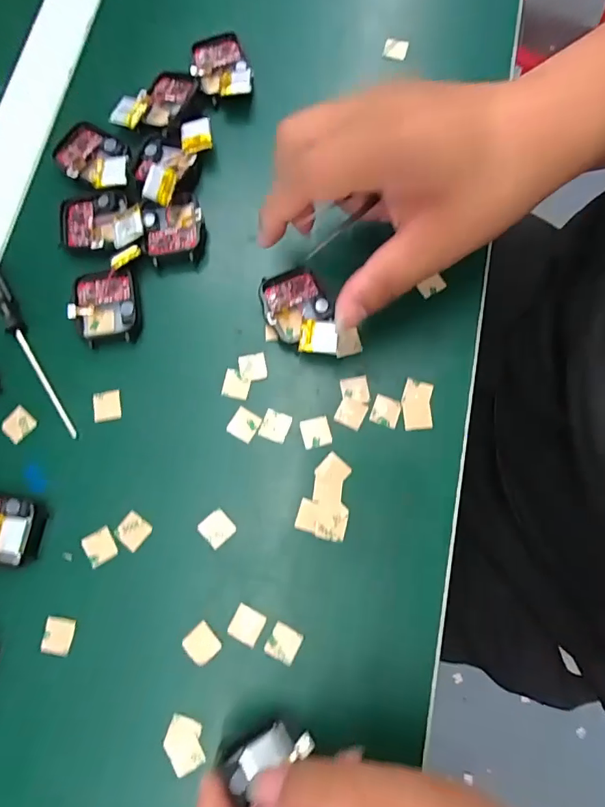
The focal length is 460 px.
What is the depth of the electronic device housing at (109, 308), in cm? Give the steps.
Opposite edges: (94, 273), (94, 348)
True size ≈ 4.4 cm
Apparent size = 348 - 273 = 75 px
Depth = focal length × true size / apparent size = 460 × 4.4 / 75 = 27.0 cm
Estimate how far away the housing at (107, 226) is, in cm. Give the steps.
Opposite edges: (60, 222), (142, 222)
True size ≈ 5.0 cm
Apparent size = 142 - 60 = 82 px
Depth = focal length × true size / apparent size = 460 × 5.0 / 82 = 28.0 cm
